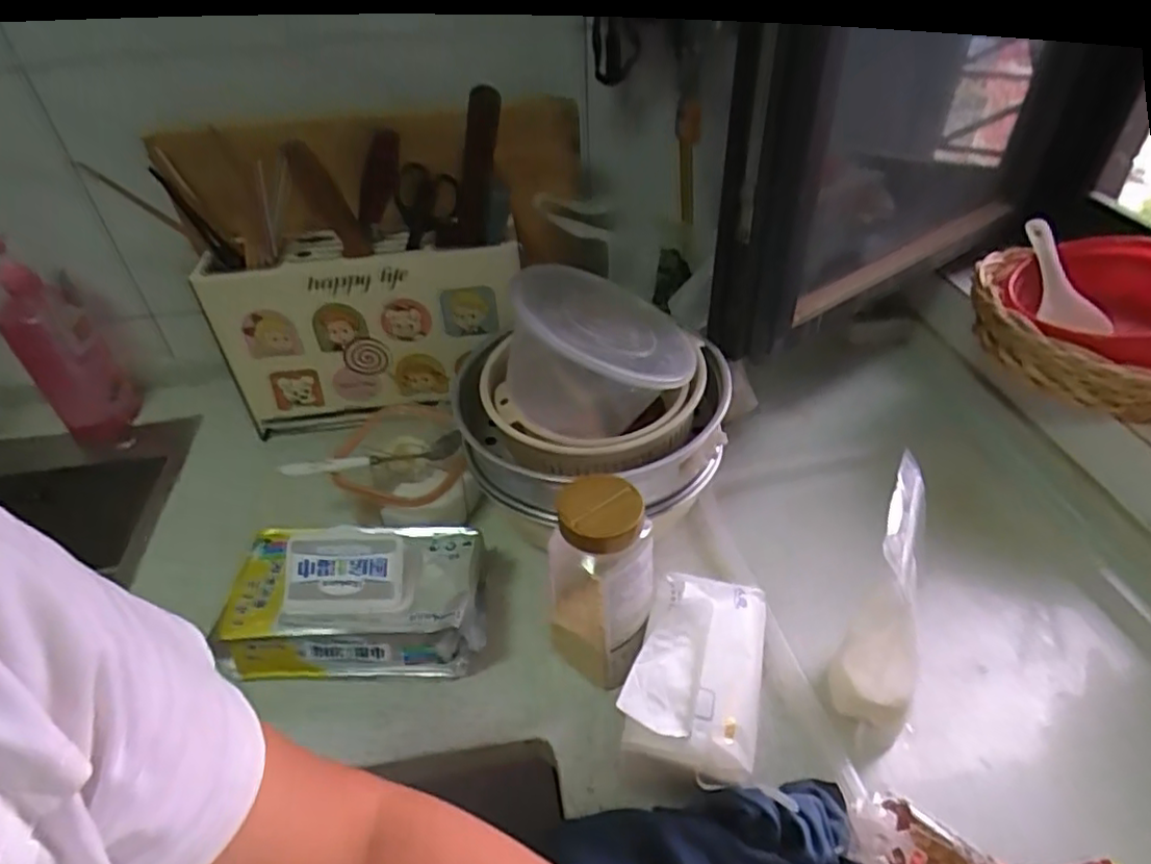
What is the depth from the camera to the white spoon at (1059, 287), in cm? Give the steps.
Edge pixels: (1029, 219), (1104, 336)
Real span parallel to the image plane ≈ 15.1 cm
Span in the image = sqrt((1104 - 1029)^2 + (336 - 219)^2) = 139 px
Focal length ≈ 670 px
Depth = focal length * real span / span in the image = 670 * 15.1 / 139 = 72.8 cm
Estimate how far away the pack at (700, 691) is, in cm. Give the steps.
Edge pixels: (693, 575), (694, 774)
Real span parallel to the image plane ≈ 15.4 cm
Span in the image = sqrt((694 - 693)^2 + (774 - 575)^2) = 199 px
Depth = focal length * real span / span in the image = 670 * 15.4 / 199 = 51.8 cm
